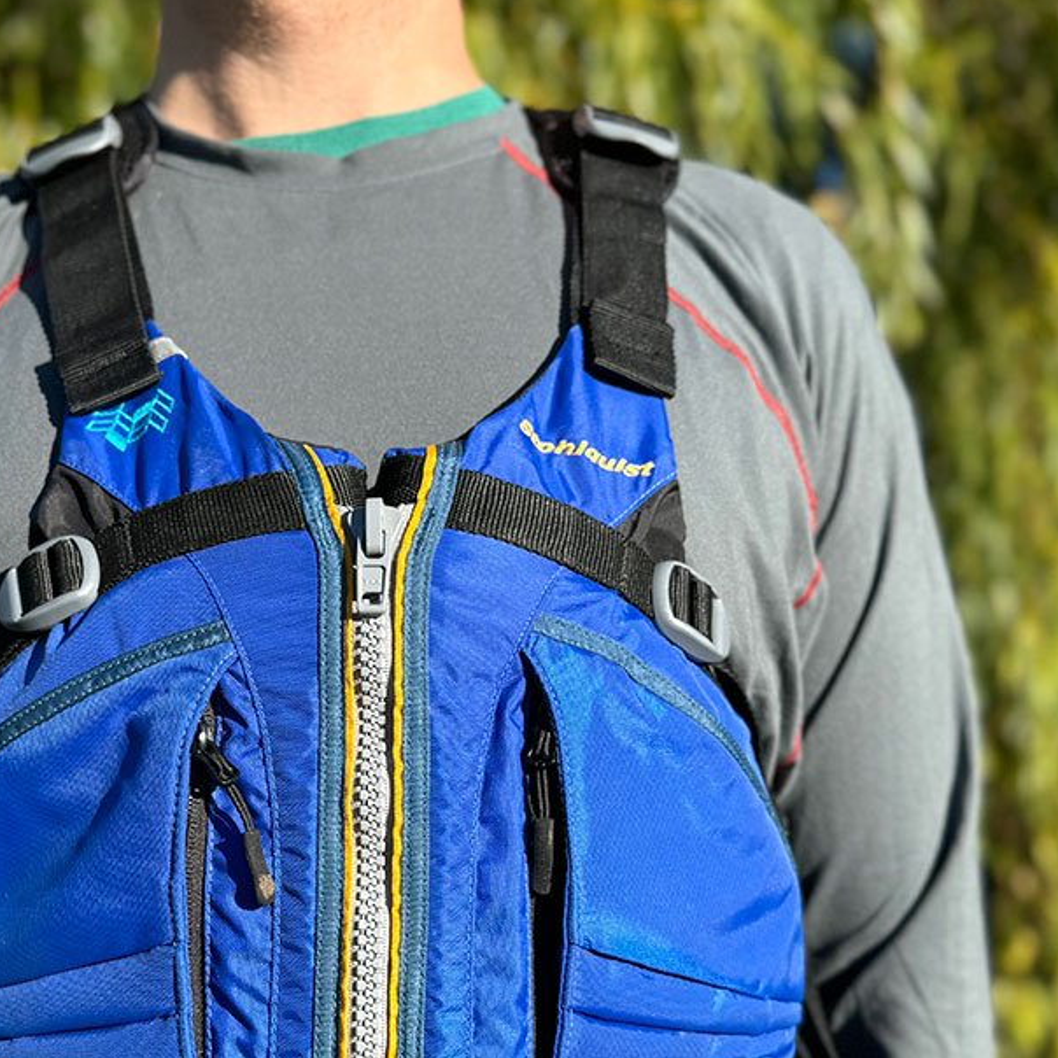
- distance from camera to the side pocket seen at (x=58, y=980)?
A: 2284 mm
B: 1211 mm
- B
